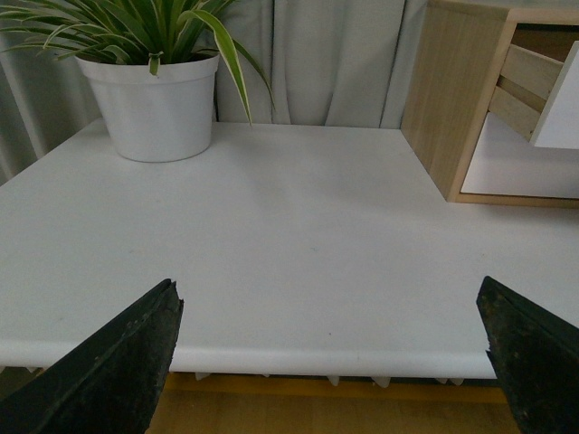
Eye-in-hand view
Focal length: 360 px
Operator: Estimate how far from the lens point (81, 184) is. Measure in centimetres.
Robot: 46.7 centimetres
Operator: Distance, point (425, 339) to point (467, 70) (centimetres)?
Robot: 31.1 centimetres
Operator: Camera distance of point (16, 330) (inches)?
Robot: 10.7 inches
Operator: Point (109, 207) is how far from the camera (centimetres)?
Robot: 42.3 centimetres
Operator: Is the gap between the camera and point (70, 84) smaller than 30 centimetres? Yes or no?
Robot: no
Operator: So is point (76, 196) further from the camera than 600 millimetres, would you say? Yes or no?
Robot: no
